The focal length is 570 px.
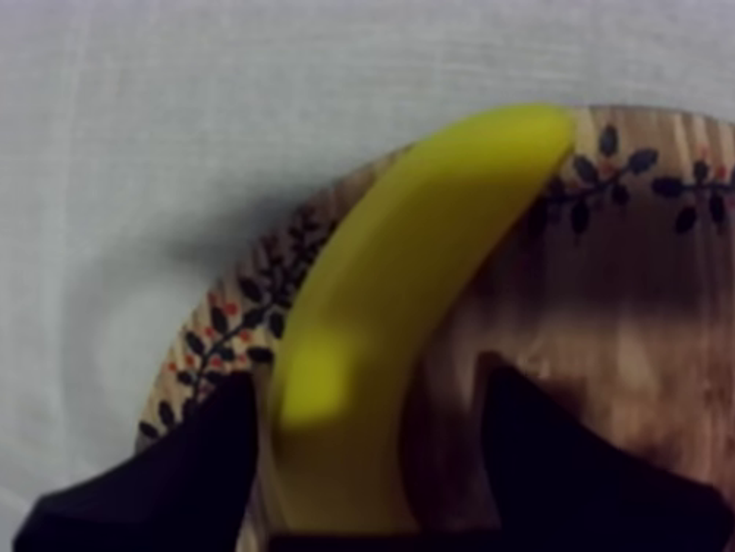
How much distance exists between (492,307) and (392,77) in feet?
0.25

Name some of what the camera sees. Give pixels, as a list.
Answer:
- banana (411, 264)

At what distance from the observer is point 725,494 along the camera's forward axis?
15.2 cm

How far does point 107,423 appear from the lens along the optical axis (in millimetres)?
204

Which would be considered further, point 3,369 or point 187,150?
point 3,369

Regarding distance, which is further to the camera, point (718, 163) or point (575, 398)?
point (575, 398)

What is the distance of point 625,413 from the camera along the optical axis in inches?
6.19

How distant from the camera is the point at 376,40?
0.547 feet

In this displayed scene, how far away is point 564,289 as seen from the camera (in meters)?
0.15

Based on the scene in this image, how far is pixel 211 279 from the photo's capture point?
18.7 cm

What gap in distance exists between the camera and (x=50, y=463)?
215mm

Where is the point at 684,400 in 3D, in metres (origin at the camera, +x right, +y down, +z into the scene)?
(0.098, 0.038, 0.152)

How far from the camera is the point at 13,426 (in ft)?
0.72

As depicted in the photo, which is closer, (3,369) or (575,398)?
(575,398)

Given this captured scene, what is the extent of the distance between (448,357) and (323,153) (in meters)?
0.07

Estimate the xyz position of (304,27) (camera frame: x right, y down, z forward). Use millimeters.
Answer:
(-20, -81, 172)

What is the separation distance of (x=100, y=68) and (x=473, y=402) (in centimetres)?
18.2
